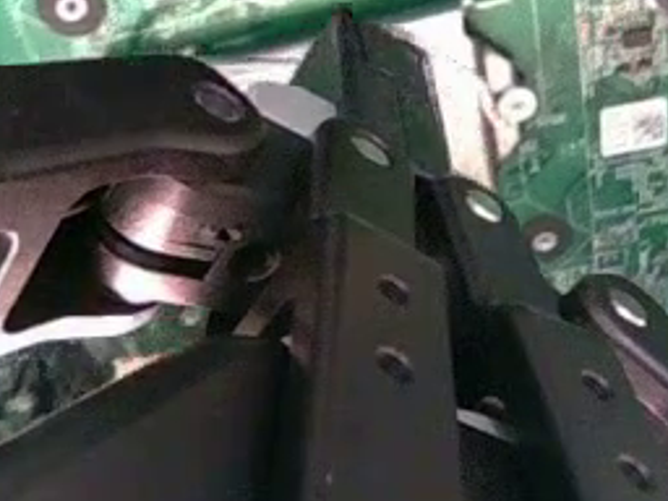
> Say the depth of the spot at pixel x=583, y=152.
Approx. 20.3cm
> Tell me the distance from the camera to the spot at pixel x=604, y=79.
Approx. 19.2cm
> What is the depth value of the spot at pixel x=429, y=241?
Approx. 12.3cm
